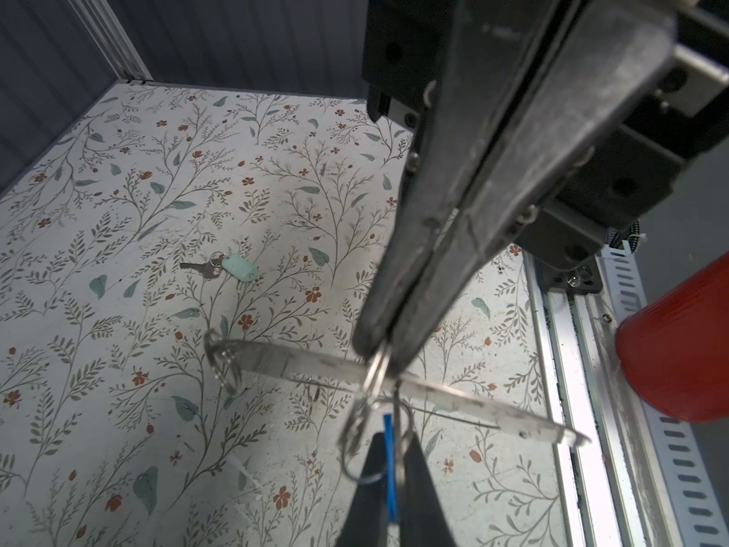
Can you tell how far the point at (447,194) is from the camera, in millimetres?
53

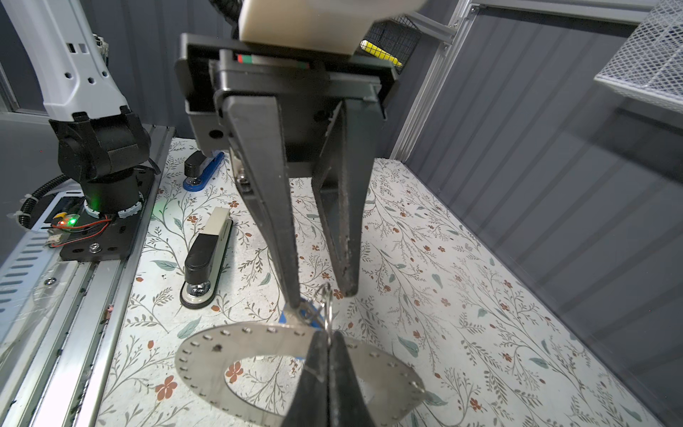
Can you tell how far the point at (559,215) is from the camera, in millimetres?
501

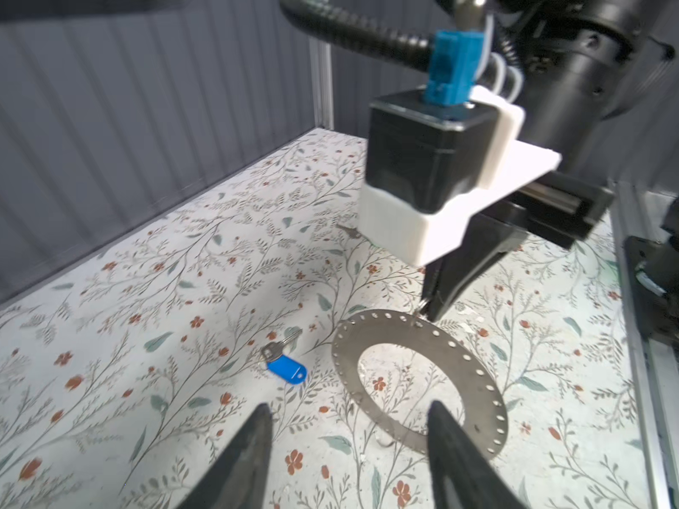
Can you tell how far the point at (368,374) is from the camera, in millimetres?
312

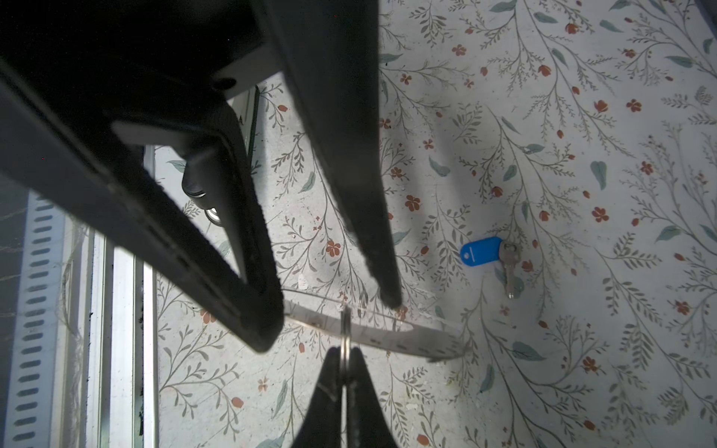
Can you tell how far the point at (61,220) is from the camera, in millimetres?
262

